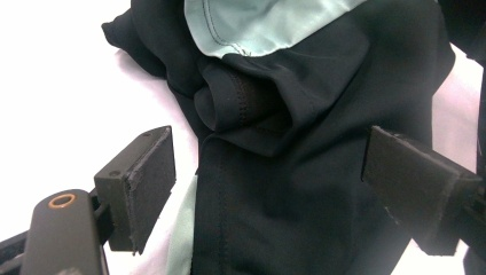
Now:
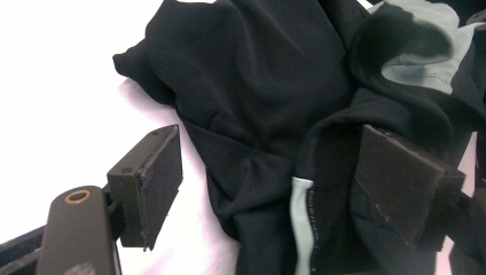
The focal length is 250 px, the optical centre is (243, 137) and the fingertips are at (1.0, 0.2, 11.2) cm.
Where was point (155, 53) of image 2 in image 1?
[141, 22]
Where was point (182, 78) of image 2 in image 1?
[170, 48]
